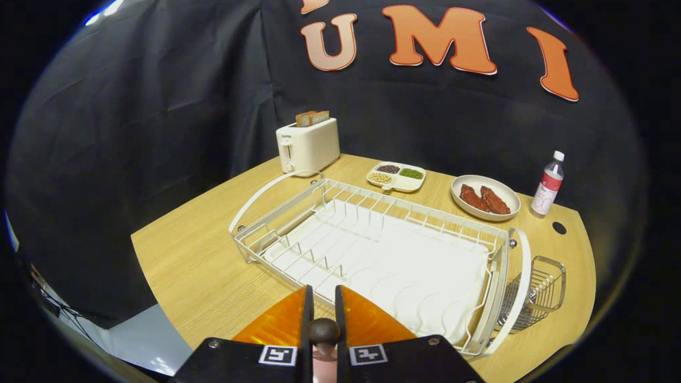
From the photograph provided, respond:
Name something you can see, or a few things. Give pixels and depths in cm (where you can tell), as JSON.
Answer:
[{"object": "orange plate", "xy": [279, 324]}, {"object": "white wire dish rack", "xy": [384, 250]}, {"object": "plastic bottle", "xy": [548, 185]}, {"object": "white toaster", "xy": [309, 145], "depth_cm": 56.5}, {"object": "small wire basket", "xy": [536, 291]}, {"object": "spoon", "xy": [324, 332]}]

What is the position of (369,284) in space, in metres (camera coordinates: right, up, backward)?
(0.044, -0.154, -0.292)

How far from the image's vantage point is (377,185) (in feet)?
1.853

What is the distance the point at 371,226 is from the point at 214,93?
3.018 ft

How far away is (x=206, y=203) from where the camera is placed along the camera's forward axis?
0.531 meters

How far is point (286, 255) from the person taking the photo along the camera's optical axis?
0.353 metres

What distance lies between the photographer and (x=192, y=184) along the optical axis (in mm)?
860

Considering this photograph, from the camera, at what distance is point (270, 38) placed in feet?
2.551

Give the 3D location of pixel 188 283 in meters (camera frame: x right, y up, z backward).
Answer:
(-0.263, -0.184, -0.286)

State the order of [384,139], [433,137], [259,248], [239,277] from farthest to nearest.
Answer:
[384,139]
[433,137]
[259,248]
[239,277]

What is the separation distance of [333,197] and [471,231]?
1.000ft

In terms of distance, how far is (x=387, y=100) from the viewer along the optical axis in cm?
70.1

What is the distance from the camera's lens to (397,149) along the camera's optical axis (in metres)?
0.776

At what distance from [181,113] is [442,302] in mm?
1092

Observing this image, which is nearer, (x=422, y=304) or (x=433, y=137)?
(x=422, y=304)

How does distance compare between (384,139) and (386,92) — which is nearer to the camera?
(386,92)

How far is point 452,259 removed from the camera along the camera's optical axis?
31.4cm

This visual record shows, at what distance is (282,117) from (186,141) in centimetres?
48.1
